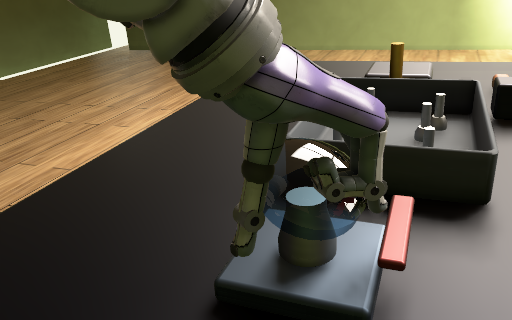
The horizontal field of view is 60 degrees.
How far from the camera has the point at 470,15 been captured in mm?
4993

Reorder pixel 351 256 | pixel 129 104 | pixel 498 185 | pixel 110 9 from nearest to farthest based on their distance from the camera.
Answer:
pixel 110 9
pixel 351 256
pixel 498 185
pixel 129 104

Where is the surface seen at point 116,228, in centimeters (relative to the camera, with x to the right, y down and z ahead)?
(-14.5, 7.1, 46.0)

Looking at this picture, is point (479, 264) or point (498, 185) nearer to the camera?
point (479, 264)

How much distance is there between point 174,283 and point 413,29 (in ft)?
18.129

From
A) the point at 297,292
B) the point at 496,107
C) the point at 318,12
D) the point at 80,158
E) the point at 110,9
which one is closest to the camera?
the point at 110,9

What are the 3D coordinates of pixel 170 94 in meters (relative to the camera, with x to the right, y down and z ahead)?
(-0.801, -0.614, 4.131)

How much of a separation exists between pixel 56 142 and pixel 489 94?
115.26 inches

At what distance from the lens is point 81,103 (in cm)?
404.4

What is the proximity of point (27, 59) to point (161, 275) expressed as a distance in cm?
633.3

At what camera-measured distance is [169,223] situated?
1.515 ft

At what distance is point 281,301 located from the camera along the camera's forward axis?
1.046 feet

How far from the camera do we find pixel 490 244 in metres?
0.392

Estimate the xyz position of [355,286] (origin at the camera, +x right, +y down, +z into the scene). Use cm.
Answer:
(7.2, 9.2, 32.0)

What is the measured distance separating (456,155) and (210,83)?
1.033 feet

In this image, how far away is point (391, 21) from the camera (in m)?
5.321

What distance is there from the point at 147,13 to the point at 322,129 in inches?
19.29

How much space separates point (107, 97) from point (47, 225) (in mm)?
3952

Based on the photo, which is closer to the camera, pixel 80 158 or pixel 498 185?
pixel 498 185

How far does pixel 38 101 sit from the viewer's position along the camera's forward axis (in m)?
4.223

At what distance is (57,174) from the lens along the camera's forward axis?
2.573 m

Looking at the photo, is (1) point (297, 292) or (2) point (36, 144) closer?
(1) point (297, 292)

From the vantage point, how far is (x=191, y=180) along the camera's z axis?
1.820 ft
